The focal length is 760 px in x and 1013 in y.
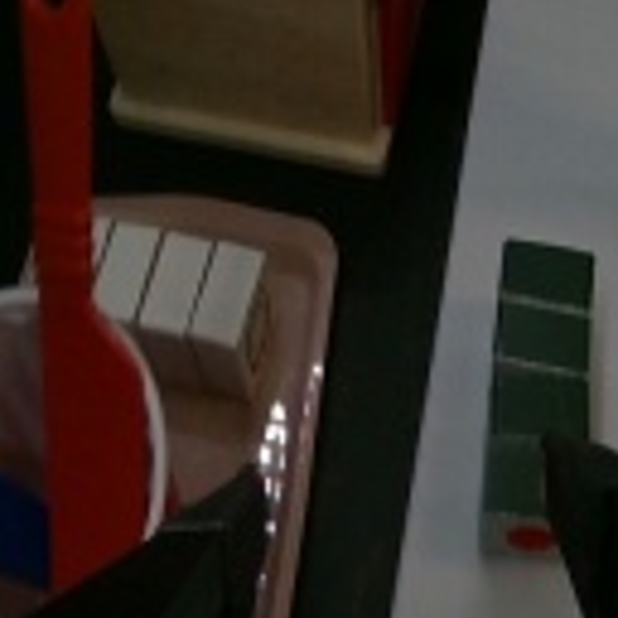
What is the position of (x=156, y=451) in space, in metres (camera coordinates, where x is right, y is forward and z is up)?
(-0.041, 0.210, -0.029)

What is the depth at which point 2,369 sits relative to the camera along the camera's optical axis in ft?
0.821

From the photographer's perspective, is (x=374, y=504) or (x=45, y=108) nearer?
(x=45, y=108)

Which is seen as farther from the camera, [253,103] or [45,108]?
[253,103]

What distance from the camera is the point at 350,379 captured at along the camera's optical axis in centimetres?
33.6

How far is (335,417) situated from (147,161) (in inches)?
5.92

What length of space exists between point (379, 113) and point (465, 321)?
0.092 m

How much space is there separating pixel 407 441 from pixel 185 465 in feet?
0.311

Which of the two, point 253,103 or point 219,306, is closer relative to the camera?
point 219,306

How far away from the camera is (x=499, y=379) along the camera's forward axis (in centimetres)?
28.0

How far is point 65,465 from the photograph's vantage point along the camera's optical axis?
0.780 feet

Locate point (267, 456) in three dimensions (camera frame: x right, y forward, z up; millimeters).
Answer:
(-17, 324, -47)

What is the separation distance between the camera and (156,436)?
212mm

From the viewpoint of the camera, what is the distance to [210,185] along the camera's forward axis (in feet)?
1.285

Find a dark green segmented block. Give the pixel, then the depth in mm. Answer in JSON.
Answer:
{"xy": [533, 393], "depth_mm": 276}

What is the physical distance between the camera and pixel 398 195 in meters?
0.373

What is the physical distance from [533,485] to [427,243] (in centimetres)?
12.3

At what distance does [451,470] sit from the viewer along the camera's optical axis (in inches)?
12.22
